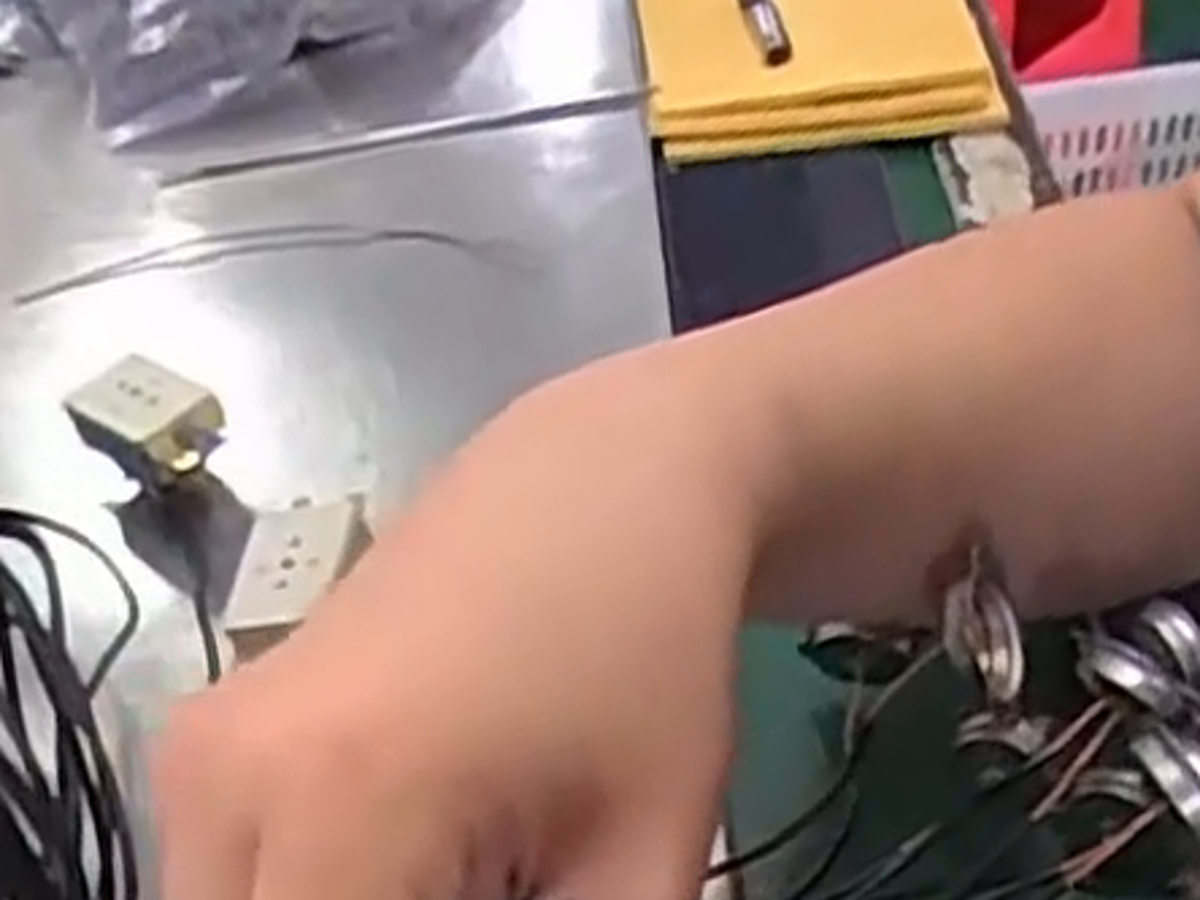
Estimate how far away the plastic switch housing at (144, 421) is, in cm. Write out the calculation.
Edge pixels: (89, 378), (202, 469)
Real size ≈ 3.8 cm
Size in pixels = √((202 − 89)² + (469 − 378)²) = 145 px
Focal length ≈ 1800 px
Depth = focal length × real size ÷ size in pixels = 1800 × 3.8 ÷ 145 = 47.2 cm
